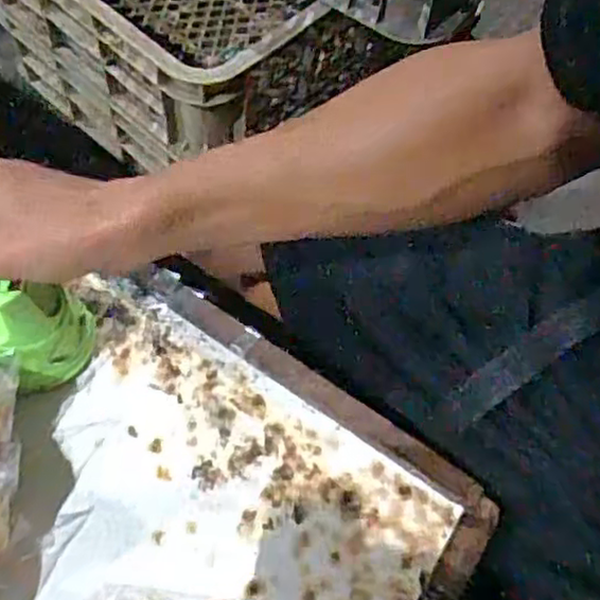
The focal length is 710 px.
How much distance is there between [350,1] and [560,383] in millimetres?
407

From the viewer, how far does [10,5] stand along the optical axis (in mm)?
791

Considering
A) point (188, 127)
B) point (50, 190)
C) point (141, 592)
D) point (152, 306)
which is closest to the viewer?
point (50, 190)

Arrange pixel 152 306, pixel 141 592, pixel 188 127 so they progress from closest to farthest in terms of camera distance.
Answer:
pixel 141 592 → pixel 152 306 → pixel 188 127

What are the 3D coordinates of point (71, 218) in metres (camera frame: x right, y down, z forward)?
(-0.113, -0.041, 0.343)

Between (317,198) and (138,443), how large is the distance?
210 mm

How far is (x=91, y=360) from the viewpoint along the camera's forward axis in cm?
48.2

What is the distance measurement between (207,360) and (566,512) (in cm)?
23.7

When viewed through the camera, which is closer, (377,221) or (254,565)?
(377,221)

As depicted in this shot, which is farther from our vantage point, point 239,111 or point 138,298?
point 239,111

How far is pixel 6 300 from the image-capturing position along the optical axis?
38.2 cm

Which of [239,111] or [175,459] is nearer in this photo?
[175,459]

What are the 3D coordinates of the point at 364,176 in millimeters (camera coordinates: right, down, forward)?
(32, -63, 353)

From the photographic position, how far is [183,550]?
0.442 m

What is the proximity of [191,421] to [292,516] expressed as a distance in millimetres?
86

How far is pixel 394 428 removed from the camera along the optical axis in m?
0.477

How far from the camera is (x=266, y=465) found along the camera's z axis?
1.534ft

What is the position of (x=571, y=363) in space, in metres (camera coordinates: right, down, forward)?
(0.159, 0.034, 0.432)

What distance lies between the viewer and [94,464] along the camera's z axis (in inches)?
17.93

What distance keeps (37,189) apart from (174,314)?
16.6 cm

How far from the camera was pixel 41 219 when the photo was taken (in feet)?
1.127

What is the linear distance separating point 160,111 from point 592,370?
1.581 feet

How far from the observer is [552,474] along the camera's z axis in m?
0.439
